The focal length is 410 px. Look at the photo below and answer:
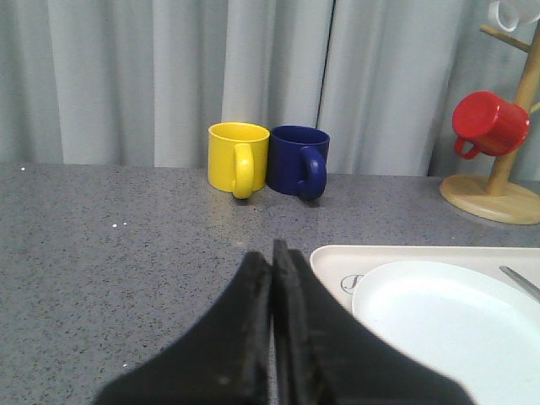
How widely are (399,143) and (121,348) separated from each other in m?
0.526

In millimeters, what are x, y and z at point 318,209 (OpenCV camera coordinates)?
(66, 36, 572)

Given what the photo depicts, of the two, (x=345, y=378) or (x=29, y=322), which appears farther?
(x=29, y=322)

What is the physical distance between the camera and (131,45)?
0.628 m

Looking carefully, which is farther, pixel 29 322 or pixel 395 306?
pixel 395 306

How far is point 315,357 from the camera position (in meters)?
0.067

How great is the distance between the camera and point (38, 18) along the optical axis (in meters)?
0.596

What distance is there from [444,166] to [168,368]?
741mm

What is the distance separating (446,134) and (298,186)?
295mm

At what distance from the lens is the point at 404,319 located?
383 millimetres

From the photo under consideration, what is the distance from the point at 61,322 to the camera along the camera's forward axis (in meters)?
0.348

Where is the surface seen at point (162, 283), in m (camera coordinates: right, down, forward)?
(-0.105, 0.097, 0.401)

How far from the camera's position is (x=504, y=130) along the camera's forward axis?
52.8cm

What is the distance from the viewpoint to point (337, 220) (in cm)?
54.9

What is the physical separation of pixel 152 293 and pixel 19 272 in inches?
5.24

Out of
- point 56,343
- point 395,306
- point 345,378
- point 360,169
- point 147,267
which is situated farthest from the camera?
point 360,169

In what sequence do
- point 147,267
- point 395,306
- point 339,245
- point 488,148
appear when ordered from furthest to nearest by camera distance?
point 488,148, point 339,245, point 147,267, point 395,306

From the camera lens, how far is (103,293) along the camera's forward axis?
1.259 ft

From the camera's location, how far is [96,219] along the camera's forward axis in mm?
502

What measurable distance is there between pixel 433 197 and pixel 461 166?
0.398 feet

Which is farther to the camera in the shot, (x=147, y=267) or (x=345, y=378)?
(x=147, y=267)

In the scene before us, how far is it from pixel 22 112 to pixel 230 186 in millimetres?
357

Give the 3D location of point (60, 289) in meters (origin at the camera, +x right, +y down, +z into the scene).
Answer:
(-0.194, 0.098, 0.384)
